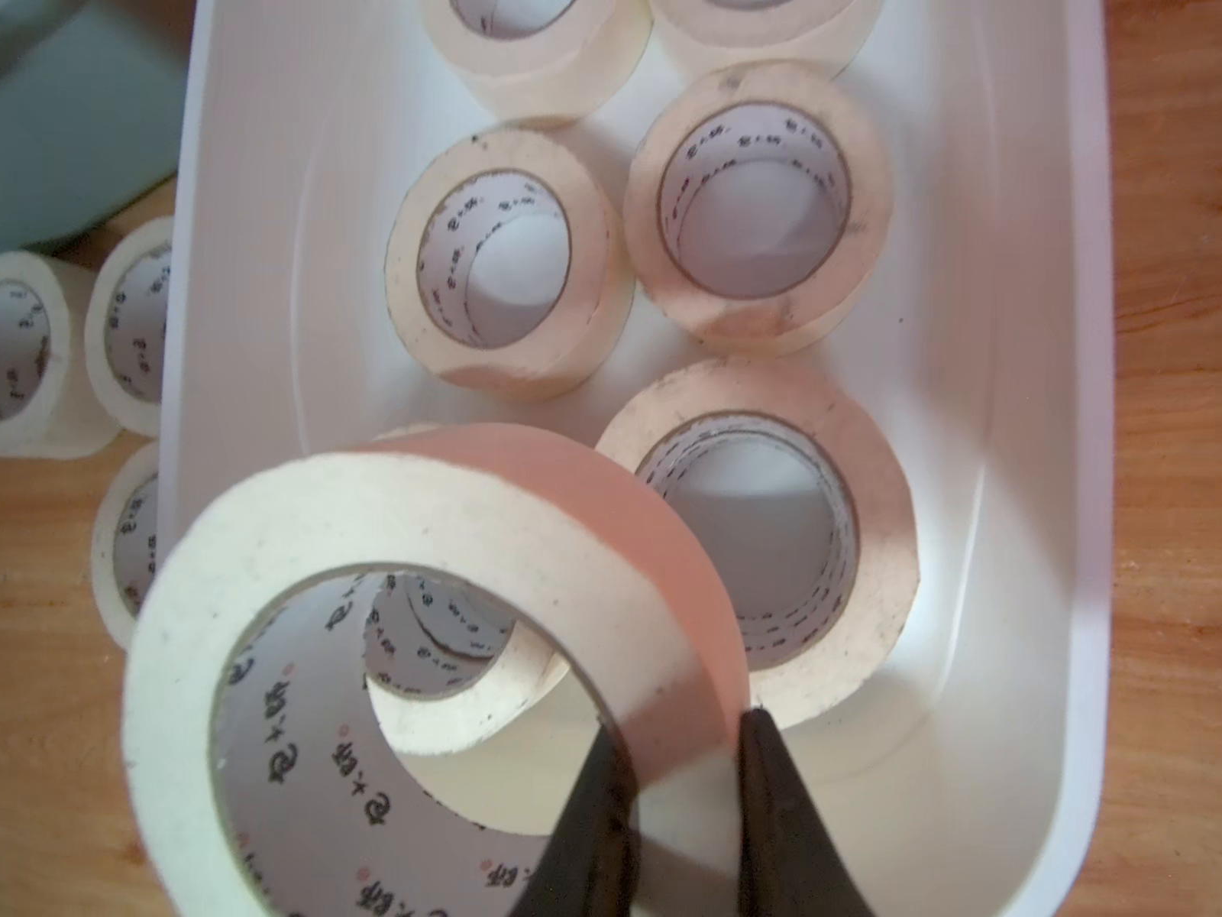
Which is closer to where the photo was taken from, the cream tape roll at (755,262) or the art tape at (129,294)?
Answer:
The cream tape roll
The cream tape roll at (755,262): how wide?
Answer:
About 11.5 centimetres
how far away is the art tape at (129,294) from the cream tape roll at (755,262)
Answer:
About 36.7 centimetres
